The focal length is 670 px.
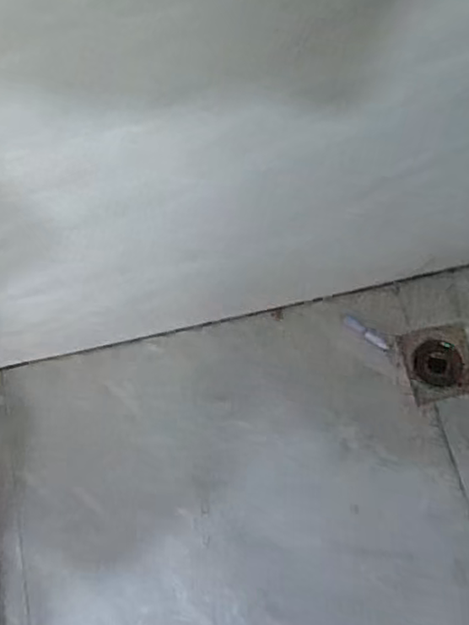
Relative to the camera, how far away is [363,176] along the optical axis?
60.7cm

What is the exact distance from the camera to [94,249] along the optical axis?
613 mm

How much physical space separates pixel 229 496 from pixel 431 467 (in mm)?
272

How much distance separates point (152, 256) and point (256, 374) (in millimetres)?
346

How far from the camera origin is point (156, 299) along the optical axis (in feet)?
2.666

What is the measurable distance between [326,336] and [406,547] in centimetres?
29.1

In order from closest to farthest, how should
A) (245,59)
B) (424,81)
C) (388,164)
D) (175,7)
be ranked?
1. (175,7)
2. (245,59)
3. (424,81)
4. (388,164)

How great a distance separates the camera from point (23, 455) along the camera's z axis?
3.061 feet

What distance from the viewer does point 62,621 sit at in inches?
34.16

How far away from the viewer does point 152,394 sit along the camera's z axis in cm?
95.2

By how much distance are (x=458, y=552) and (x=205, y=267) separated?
0.500 meters

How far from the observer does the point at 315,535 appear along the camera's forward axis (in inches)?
35.28

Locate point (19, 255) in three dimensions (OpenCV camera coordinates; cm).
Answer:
(-19.2, -5.1, 58.9)

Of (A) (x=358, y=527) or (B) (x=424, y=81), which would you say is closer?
(B) (x=424, y=81)

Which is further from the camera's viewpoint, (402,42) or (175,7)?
(402,42)

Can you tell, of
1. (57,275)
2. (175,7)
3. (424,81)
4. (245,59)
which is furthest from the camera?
(57,275)

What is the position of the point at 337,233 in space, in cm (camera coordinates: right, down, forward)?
(11.5, -8.9, 74.9)

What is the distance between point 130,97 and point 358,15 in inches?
5.46

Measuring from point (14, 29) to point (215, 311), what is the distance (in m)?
0.642

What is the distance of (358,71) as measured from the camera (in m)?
0.421

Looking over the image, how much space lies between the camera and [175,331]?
0.958 metres

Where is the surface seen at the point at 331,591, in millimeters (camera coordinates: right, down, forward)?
(123, 352, 890)

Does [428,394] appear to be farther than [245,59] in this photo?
Yes
